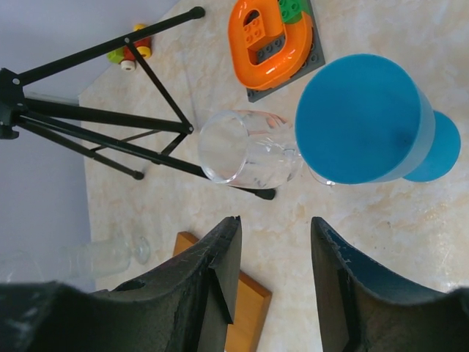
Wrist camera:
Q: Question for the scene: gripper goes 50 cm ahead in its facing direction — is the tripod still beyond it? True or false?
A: false
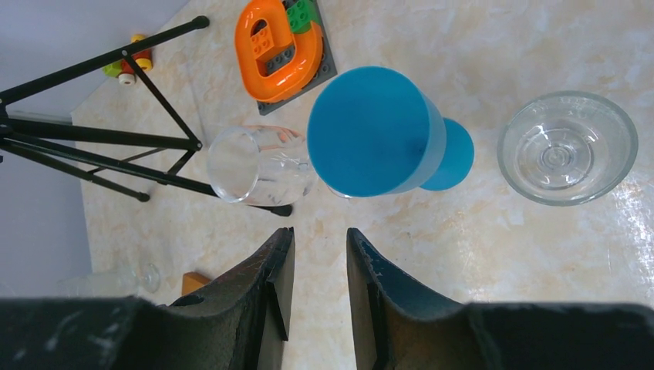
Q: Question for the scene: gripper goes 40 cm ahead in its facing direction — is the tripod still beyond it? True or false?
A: false
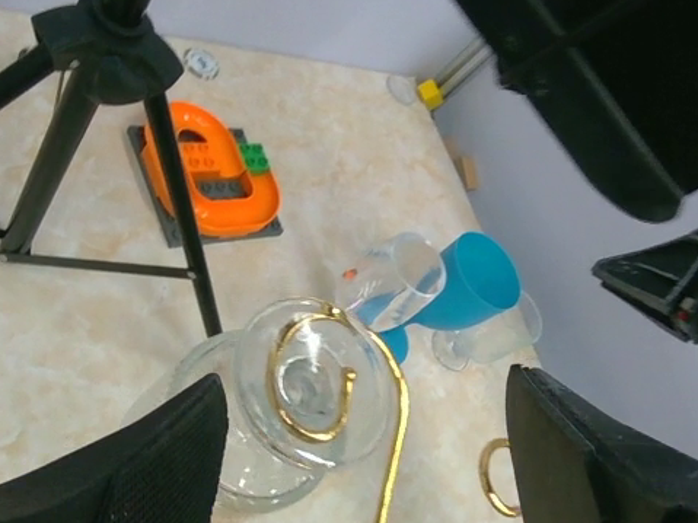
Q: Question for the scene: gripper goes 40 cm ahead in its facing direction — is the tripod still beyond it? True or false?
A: false
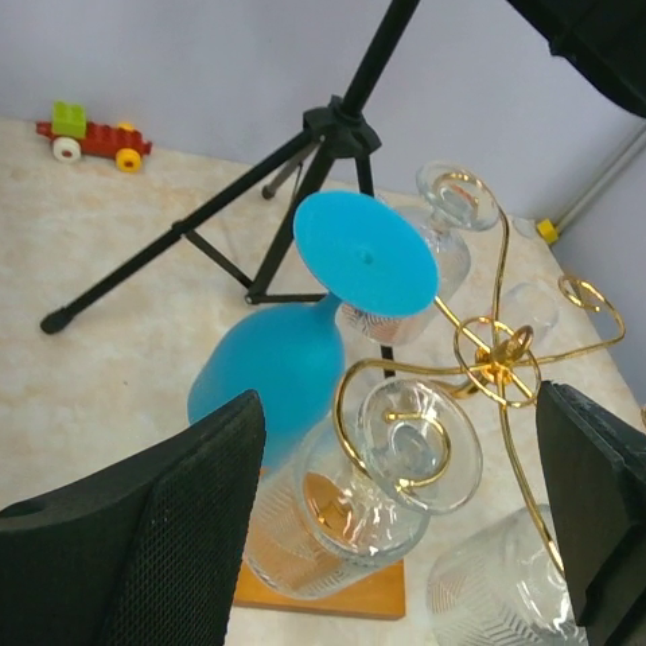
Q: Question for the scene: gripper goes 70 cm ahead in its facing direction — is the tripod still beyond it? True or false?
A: false
